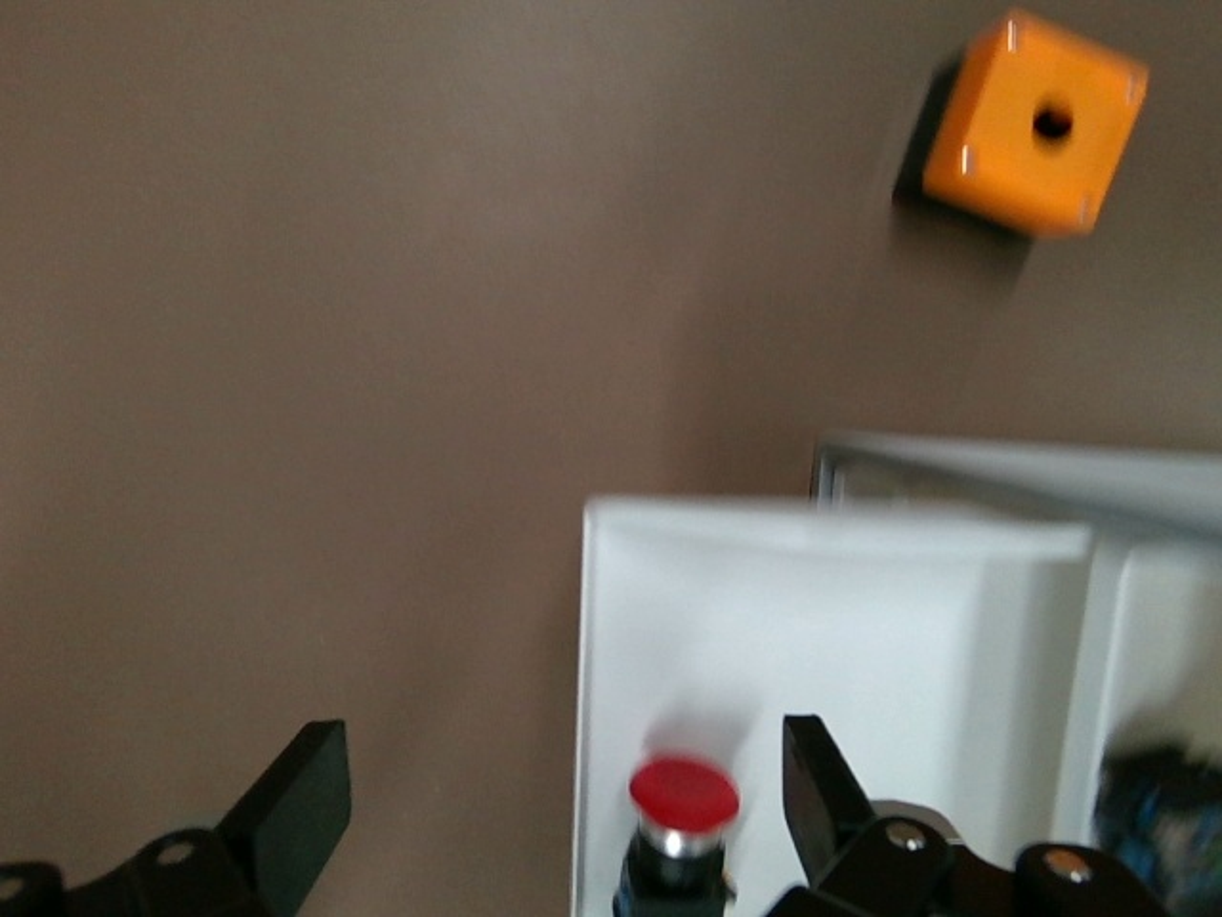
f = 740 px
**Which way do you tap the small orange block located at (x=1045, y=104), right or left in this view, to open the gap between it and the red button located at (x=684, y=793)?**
Right.

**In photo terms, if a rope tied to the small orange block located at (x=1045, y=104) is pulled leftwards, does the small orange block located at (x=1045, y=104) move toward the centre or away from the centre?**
Toward the centre.

